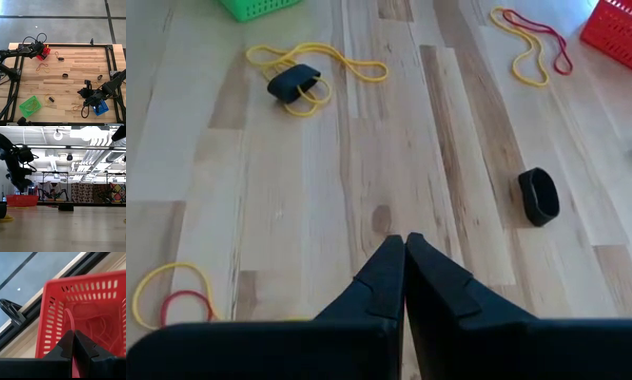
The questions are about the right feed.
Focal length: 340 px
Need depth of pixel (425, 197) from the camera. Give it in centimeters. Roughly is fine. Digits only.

31

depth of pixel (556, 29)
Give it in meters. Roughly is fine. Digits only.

0.47

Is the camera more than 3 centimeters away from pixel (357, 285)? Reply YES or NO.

YES

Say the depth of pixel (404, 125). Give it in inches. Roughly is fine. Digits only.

13

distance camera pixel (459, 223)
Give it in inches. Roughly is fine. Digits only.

12

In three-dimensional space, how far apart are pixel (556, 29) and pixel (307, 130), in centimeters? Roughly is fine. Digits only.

38

